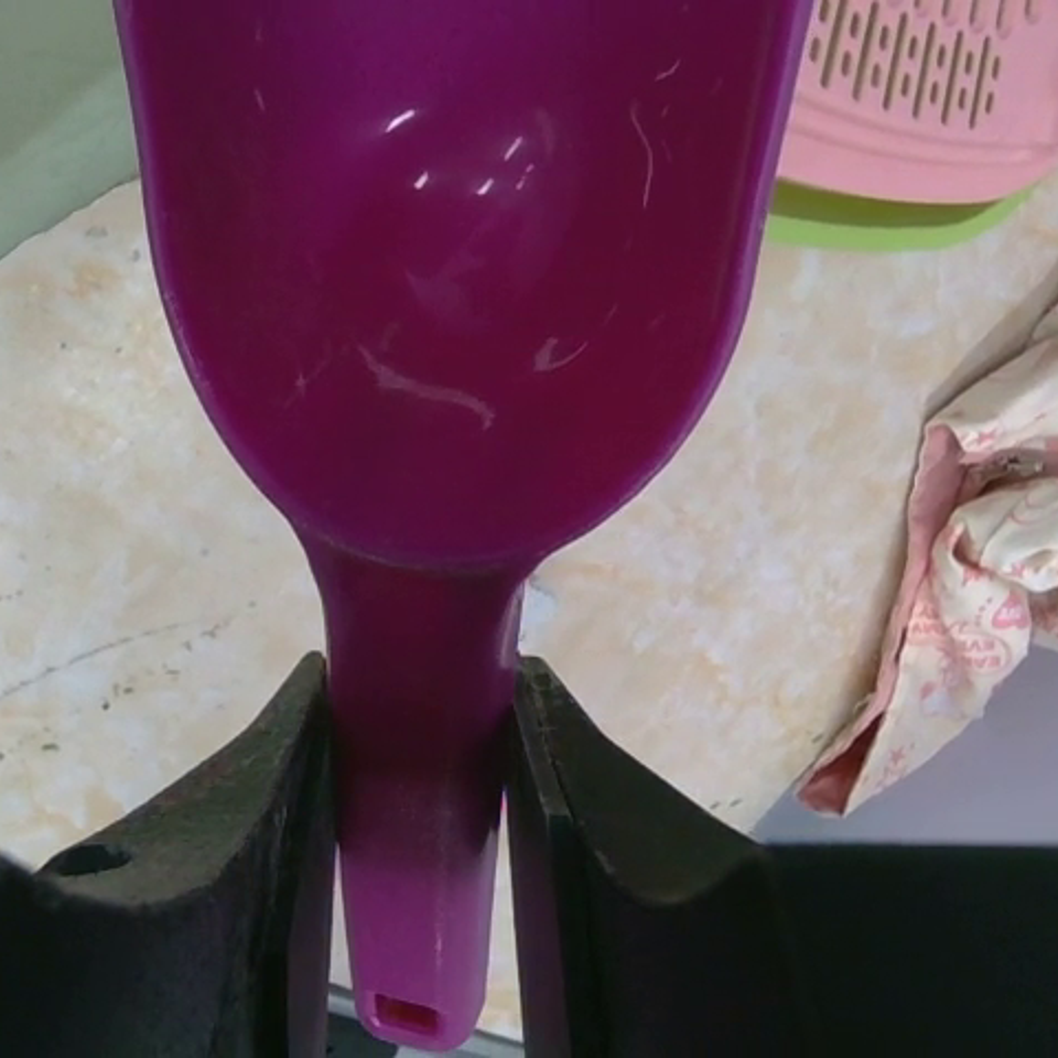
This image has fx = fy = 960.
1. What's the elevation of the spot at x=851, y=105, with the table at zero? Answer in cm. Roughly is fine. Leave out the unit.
10
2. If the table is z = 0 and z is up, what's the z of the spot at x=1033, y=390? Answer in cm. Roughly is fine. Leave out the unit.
4
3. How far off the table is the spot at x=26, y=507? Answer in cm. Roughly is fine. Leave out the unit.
0
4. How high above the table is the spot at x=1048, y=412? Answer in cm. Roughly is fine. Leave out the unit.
4
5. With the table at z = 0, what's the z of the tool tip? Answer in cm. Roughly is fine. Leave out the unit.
20
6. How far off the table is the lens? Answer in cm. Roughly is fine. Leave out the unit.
31
